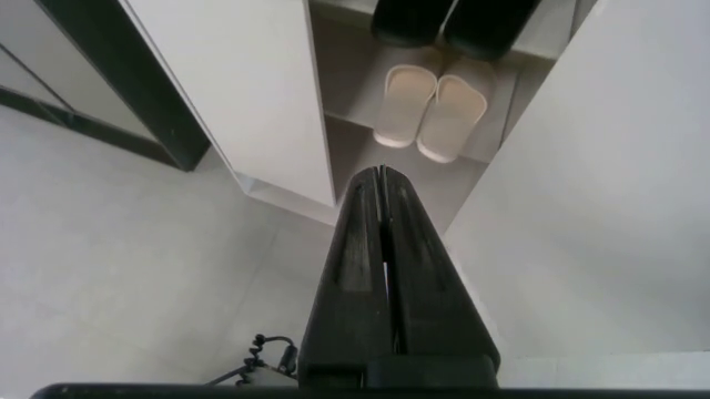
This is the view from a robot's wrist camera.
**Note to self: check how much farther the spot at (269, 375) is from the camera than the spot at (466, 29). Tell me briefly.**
Approximately 40.4 cm.

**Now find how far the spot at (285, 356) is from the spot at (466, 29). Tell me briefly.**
It comes to 77.1 cm.

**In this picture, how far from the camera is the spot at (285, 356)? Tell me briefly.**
Maybe 85.0 cm.

